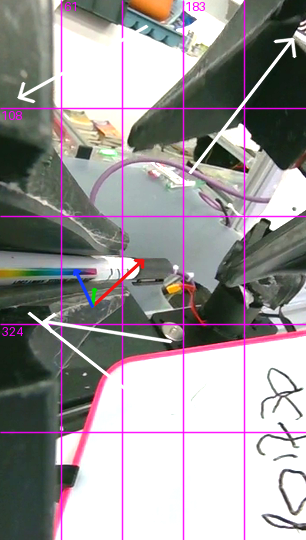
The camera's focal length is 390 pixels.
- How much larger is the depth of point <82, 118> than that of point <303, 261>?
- roughly 83.8 inches
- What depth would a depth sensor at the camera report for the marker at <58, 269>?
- roughly 4.2 inches
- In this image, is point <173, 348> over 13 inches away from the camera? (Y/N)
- Y
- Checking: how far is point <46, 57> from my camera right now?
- roughly 1.3 inches
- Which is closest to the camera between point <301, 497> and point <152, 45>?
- point <301, 497>
